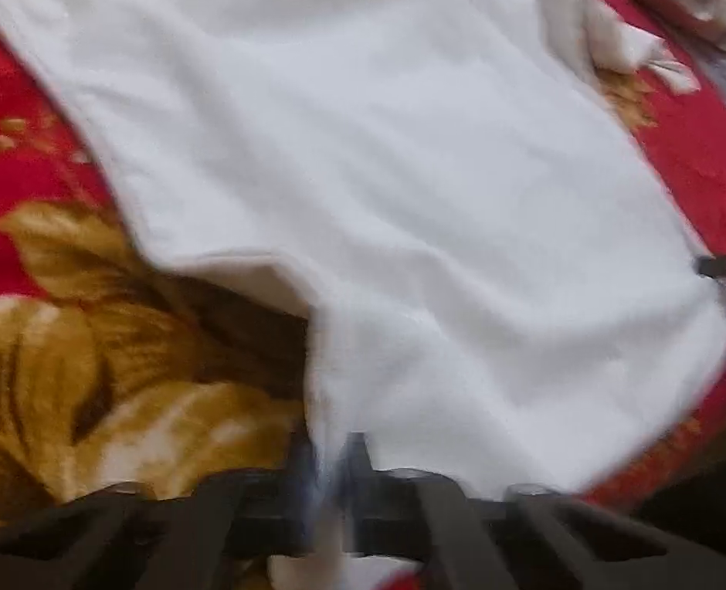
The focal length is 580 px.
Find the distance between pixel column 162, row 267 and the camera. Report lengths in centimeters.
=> The depth is 19 cm.
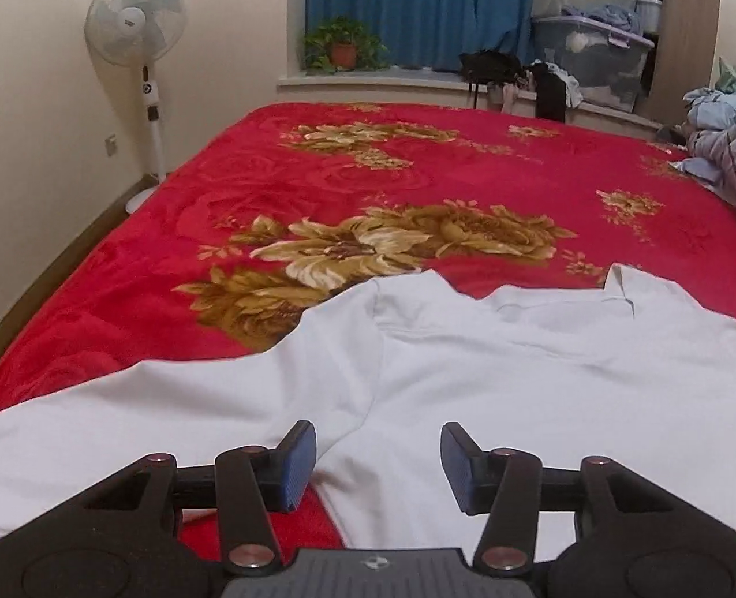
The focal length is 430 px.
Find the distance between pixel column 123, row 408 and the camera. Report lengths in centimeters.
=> The depth is 27 cm.
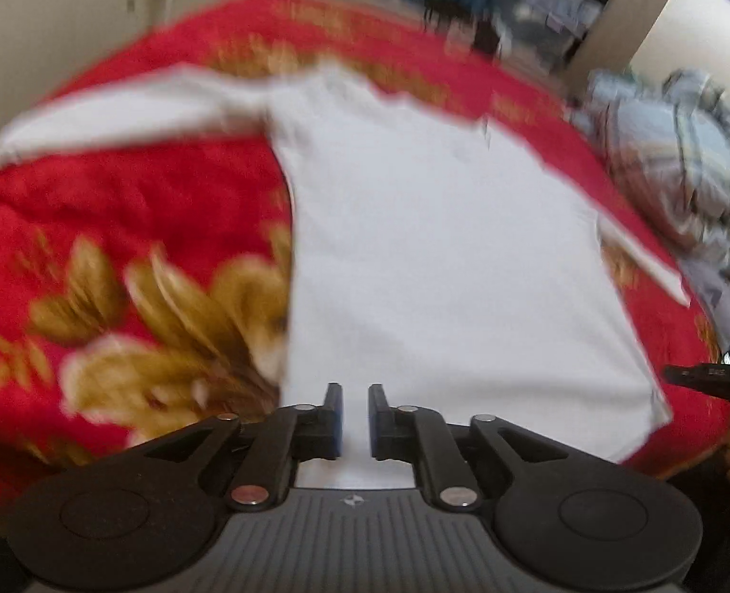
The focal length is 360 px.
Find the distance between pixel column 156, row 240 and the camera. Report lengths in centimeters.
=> The depth is 22 cm.
